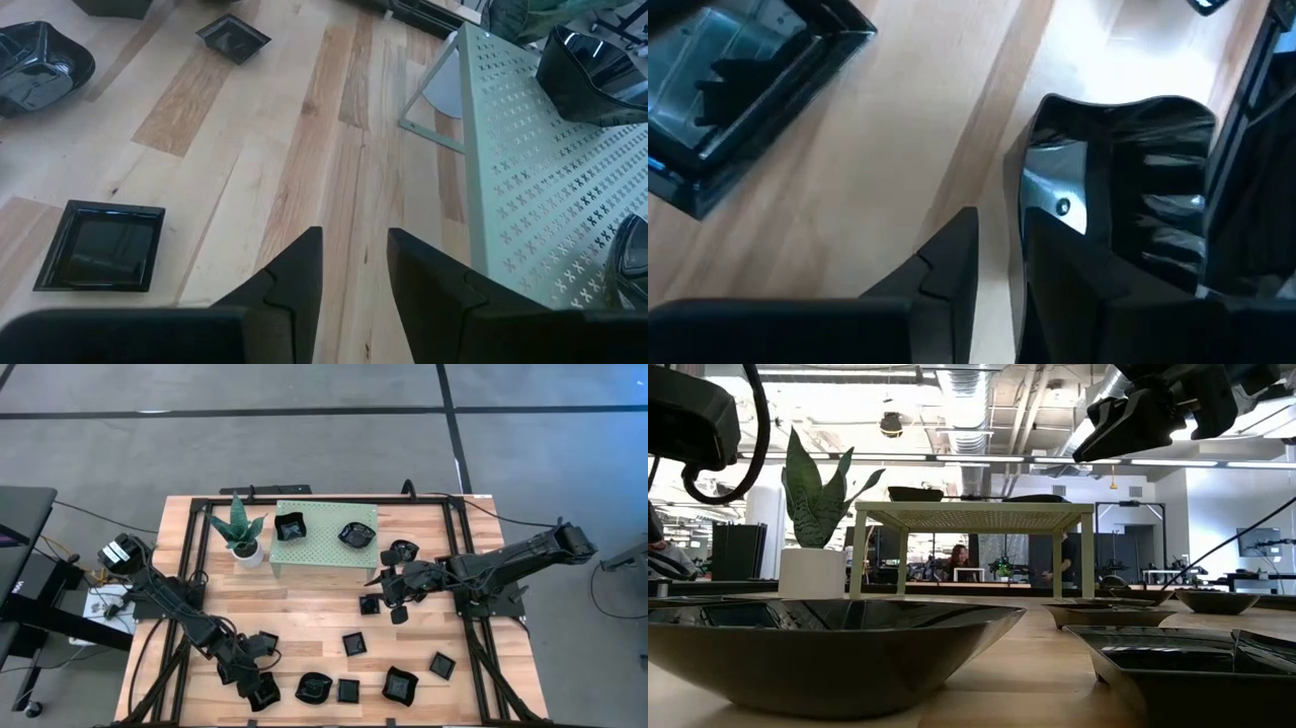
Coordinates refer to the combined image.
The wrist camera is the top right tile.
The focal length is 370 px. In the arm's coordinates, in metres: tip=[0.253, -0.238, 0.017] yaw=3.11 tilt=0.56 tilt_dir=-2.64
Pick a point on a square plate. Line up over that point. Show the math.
Square plate: pixel (716, 101)
Where the gripper would land: (962, 210)
Error right in the image ≈ -0.072 m
Error up in the image ≈ 0.036 m
Image right, in the arm's axes = (cos(yaw), sin(yaw)) = (cos(3.11), sin(3.11)) = (-1.000, 0.032)
Image up, in the arm's axes = (-sin(yaw), cos(yaw)) = (-0.032, -1.000)
Move = error right * image right + error up * image up = -0.072 * (-1.000, 0.032) + 0.036 * (-0.032, -1.000) = (0.071, -0.038) m
New position = tip + move = (0.253, -0.238) + (0.071, -0.038) = (0.324, -0.276) m
Distance to move = sqrt(0.071^2 + (-0.038)^2) = 0.081 m
Lined up before the move (within 0.02 m)? 0.081 >= 0.02, so no
